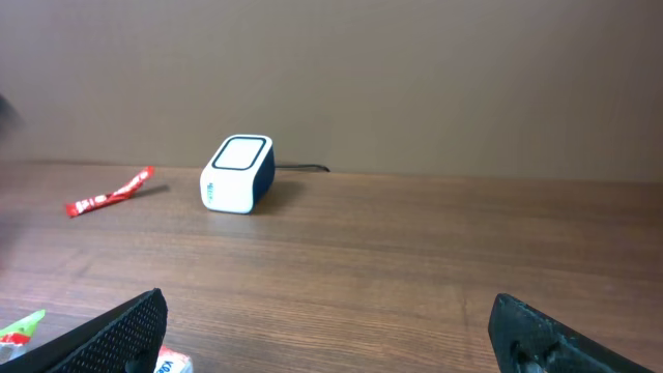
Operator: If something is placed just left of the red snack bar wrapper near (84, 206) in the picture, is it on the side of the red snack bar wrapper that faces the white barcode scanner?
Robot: no
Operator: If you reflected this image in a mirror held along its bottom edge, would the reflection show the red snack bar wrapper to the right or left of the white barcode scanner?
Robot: left
